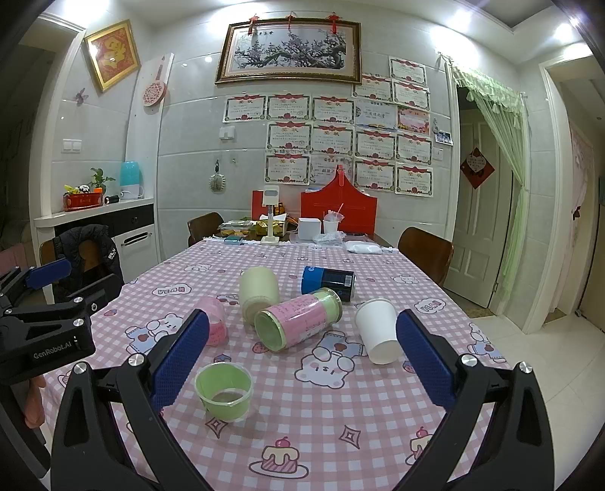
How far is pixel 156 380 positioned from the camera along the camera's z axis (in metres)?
0.060

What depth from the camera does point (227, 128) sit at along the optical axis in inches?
52.14

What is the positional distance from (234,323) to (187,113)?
155.8 cm

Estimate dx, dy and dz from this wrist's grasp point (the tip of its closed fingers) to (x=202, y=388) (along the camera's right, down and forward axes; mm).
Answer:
(-112, 122, 77)

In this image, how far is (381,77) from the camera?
3.899ft

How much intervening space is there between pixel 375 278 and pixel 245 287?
1.250 feet

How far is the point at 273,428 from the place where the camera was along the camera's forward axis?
191 mm

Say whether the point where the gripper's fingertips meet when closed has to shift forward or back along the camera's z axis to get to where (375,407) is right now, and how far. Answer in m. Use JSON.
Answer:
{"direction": "forward", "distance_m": 0.091}

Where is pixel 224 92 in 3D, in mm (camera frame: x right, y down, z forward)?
(-523, -1032, 1260)

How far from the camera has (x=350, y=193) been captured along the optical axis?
119.3 centimetres

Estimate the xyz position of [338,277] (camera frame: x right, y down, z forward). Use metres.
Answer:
(0.077, 0.066, 0.479)

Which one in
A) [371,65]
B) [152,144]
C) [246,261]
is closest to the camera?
[246,261]

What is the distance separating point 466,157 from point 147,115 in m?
2.934

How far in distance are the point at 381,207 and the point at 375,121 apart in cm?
55.8

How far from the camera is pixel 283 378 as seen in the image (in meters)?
0.272

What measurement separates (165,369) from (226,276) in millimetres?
546

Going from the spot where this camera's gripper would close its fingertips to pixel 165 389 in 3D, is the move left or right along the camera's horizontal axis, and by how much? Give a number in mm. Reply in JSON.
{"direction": "left", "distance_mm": 52}

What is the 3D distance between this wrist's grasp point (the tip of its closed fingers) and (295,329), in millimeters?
203

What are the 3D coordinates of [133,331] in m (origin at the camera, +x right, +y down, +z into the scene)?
(-0.296, 0.151, 0.311)

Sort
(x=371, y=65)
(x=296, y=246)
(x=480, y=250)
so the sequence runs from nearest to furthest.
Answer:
(x=296, y=246)
(x=371, y=65)
(x=480, y=250)

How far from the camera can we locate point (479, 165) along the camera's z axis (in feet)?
5.649

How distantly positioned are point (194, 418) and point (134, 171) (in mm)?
1692

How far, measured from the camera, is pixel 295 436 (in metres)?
0.184

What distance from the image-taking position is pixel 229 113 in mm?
1298

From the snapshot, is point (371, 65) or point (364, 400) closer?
point (364, 400)

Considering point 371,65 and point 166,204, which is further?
point 166,204

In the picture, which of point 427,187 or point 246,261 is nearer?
point 246,261
